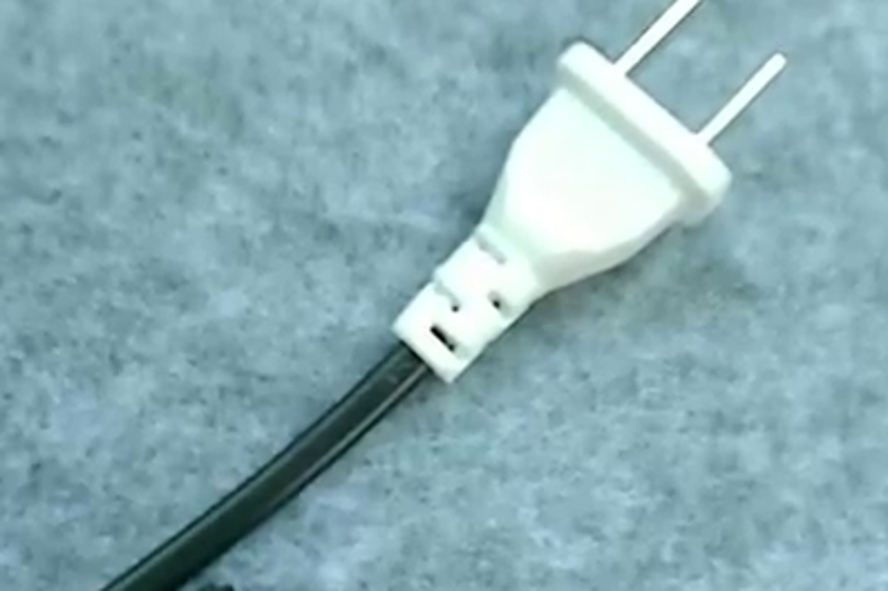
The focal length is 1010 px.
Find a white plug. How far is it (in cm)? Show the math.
Location: (605, 173)
Edges: (512, 148), (655, 236)
Size in pixels = √((655 − 512)² + (236 − 148)²) = 168 px
Actual size ≈ 2.0 cm
Depth = focal length × actual size ÷ size in pixels = 1010 × 2.0 ÷ 168 = 12.0 cm
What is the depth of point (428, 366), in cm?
12.5
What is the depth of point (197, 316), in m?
0.129
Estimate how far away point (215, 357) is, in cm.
12.9
